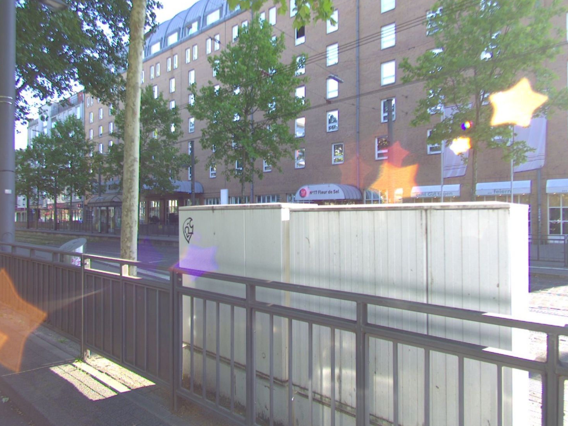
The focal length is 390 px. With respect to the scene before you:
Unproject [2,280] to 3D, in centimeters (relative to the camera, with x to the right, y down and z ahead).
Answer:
(-405, 95, 524)

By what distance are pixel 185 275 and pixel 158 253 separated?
7.51 metres

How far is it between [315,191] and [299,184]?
4.65 metres

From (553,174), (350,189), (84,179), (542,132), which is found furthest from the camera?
(84,179)

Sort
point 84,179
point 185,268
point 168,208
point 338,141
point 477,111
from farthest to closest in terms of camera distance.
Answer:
point 168,208 → point 84,179 → point 338,141 → point 477,111 → point 185,268

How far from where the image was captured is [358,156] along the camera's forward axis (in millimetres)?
31624

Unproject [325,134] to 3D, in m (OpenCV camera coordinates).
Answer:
(3.51, -6.49, 33.46)

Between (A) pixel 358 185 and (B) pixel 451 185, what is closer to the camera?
(B) pixel 451 185

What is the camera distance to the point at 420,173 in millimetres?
28706

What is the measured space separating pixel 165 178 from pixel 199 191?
38.0 feet

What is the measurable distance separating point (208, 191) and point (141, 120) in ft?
128

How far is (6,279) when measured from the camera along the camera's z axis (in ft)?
16.5

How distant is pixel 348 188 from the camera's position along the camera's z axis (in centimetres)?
3043

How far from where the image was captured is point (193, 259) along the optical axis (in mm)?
15074

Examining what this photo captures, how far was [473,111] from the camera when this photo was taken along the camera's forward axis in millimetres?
13643

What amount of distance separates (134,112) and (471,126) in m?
13.1

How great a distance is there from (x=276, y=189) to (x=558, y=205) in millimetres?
20934

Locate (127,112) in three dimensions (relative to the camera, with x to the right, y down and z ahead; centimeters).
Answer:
(-170, -106, 406)

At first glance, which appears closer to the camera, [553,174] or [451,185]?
[553,174]

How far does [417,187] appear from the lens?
94.0ft

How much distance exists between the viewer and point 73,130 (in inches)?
1505

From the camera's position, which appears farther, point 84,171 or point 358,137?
point 84,171

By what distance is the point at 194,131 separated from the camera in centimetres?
4431
